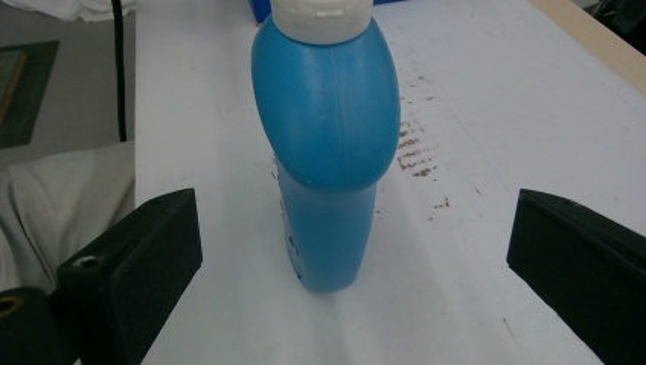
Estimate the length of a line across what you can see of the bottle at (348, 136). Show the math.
Real size ≈ 4.3 cm
Edge pixels: (273, 151), (399, 126)
Size in pixels = sqrt((399 - 273)^2 + (151 - 126)^2) = 128 px
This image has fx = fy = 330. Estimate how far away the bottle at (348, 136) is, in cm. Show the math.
Distance = focal length * real size / size in pixels = 330 * 4.3 / 128 = 11.1 cm
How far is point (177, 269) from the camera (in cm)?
8.0
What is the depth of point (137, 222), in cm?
7.5
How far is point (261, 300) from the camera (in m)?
0.227
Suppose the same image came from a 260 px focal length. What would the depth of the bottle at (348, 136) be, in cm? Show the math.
Distance = focal length * real size / size in pixels = 260 * 4.3 / 128 = 8.7 cm
